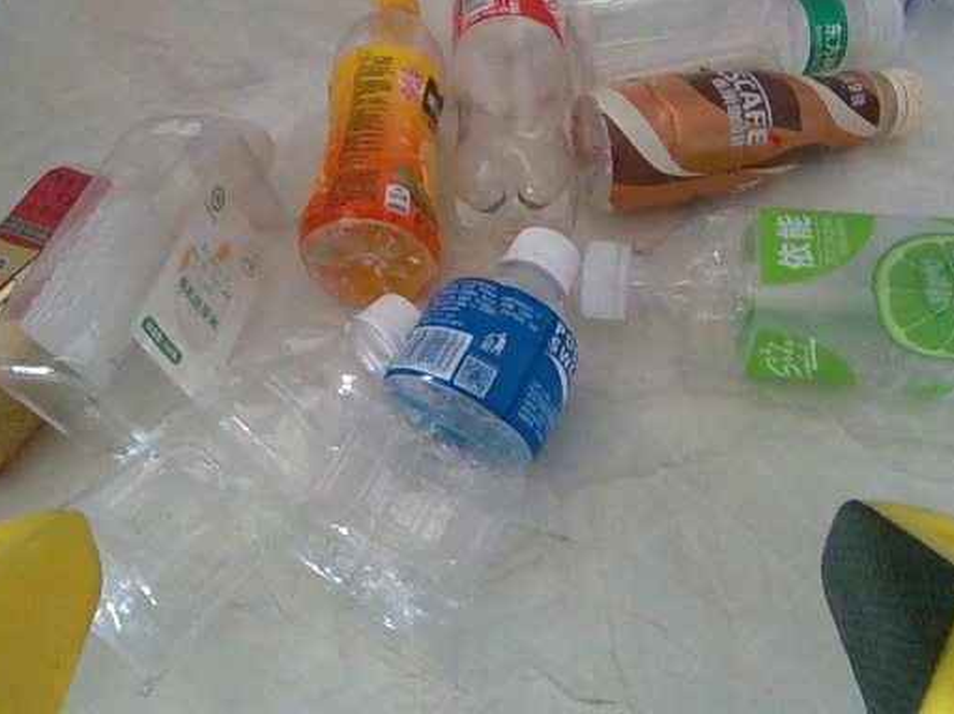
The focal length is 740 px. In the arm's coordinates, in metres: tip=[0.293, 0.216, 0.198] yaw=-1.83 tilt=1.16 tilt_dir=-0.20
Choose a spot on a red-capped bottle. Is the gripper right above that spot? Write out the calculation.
Red-capped bottle: pixel (509, 98)
Going straight down, the gripper lands: below the image
Offset right in the image ≈ 0.009 m
Offset up in the image ≈ 0.257 m
Image right, in the arm's axes = (cos(yaw), sin(yaw)) = (cos(-1.83), sin(-1.83)) = (-0.256, -0.967)
Image up, in the arm's axes = (-sin(yaw), cos(yaw)) = (0.967, -0.256)
Move = offset right × image right + offset up × image up = 0.009 × (-0.256, -0.967) + 0.257 × (0.967, -0.256) = (0.246, -0.074) m
Goal = tip + move = (0.293, 0.216) + (0.246, -0.074) = (0.539, 0.142) m
Distance to move = √(0.246² + (-0.074)²) = 0.257 m
Lined up (within 0.02 m)? 0.257 ≥ 0.02, so no
